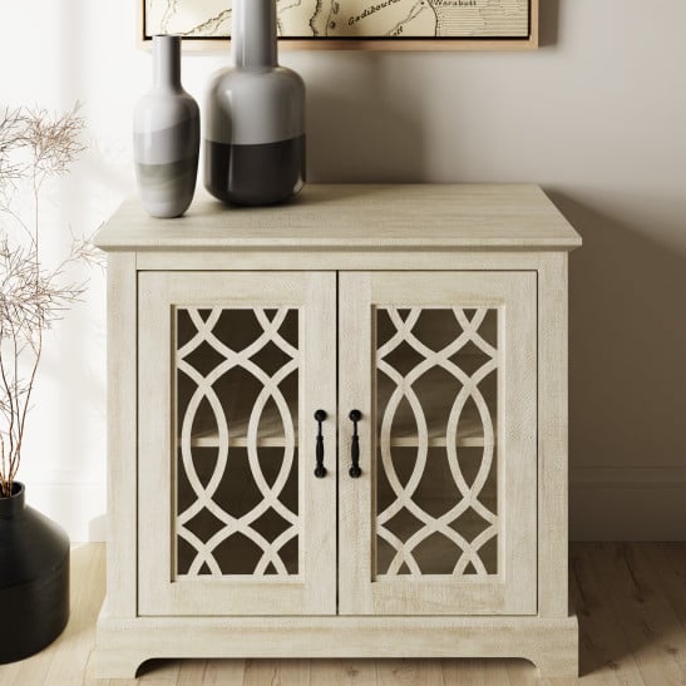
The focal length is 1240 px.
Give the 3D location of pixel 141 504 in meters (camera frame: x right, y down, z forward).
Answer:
(-0.38, 0.31, 2.35)

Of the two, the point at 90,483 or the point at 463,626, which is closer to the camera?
the point at 463,626

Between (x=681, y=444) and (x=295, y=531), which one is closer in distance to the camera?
(x=295, y=531)

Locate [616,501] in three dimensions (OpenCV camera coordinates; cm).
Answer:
(66, 38, 299)

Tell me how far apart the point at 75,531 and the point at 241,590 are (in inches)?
30.9

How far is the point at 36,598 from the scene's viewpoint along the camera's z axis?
2.48 m

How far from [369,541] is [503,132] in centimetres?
102

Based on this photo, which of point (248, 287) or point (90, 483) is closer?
point (248, 287)

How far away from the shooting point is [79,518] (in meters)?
3.01

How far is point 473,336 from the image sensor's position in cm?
230

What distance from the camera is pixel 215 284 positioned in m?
2.28

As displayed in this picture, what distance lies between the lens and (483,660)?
8.13ft

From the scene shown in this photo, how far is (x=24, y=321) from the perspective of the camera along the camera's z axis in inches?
112

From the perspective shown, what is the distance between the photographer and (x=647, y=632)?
2580 millimetres

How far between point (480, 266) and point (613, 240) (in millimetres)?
710

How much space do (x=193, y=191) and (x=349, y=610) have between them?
87 cm

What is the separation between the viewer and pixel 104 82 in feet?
9.15

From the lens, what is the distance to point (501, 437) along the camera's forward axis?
2337 millimetres

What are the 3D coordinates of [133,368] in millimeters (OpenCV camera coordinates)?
(-391, 47, 2309)

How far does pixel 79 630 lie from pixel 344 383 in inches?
32.4

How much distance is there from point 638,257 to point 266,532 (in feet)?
3.71
